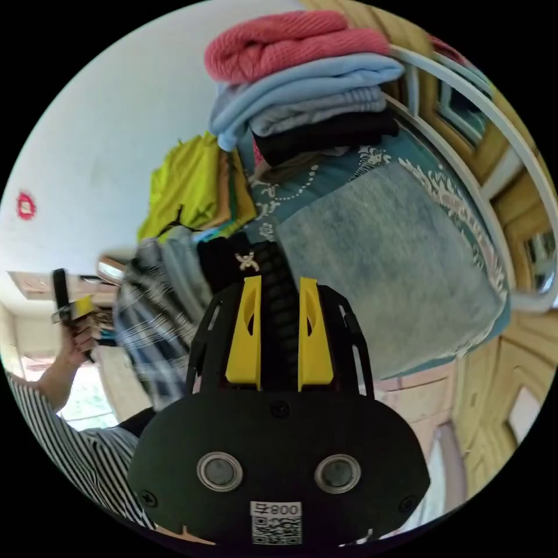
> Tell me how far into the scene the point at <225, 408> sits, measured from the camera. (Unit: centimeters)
4.3
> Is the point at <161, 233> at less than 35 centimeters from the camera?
Yes
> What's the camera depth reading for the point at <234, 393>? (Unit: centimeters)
4.8
